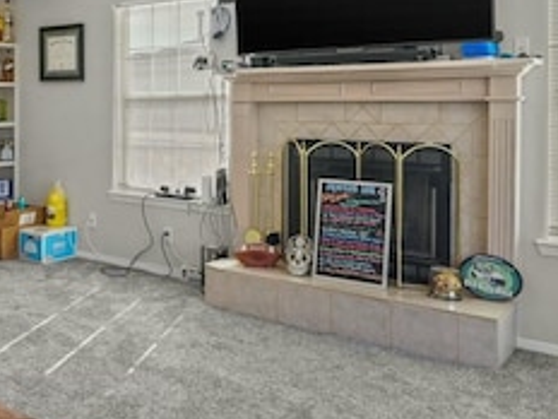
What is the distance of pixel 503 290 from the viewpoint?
391cm

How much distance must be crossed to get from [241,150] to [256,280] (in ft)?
2.79

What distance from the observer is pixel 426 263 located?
4208 millimetres

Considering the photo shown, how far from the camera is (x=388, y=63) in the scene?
3.99m

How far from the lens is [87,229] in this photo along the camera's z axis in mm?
5693

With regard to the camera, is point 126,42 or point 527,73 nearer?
point 527,73

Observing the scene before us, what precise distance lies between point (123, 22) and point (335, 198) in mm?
2290

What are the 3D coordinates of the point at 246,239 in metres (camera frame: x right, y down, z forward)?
(-0.24, 0.17, 4.58)

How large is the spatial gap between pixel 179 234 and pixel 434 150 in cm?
202

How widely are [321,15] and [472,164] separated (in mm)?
1159

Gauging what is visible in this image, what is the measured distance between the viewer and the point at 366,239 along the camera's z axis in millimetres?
4192

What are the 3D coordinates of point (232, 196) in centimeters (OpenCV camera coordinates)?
(-34, -10, 473)

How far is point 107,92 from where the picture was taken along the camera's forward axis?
17.7 ft

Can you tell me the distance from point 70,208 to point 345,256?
264 cm

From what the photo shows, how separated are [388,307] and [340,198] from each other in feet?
2.28

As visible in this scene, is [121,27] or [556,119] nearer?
[556,119]

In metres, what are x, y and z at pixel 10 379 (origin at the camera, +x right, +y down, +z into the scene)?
(-1.28, 0.80, 3.25)

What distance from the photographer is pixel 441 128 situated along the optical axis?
160 inches

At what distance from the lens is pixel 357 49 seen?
13.2 ft

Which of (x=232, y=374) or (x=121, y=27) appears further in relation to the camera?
(x=121, y=27)

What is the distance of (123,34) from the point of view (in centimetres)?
529
